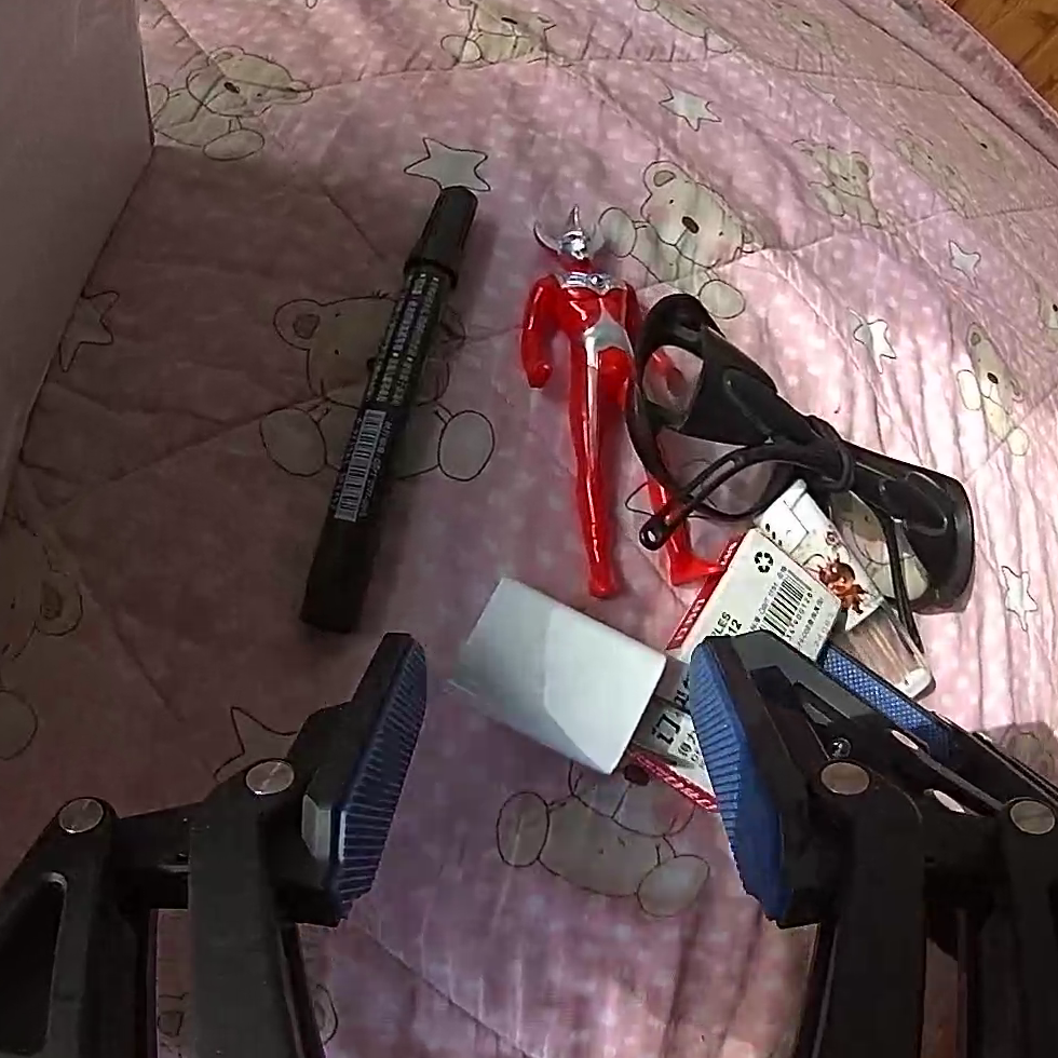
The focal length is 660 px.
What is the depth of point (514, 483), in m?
0.173
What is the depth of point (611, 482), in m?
0.182
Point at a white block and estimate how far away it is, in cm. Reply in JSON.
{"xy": [557, 692], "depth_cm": 13.8}
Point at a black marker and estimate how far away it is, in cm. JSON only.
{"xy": [395, 417], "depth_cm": 15.8}
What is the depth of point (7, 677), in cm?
11.3
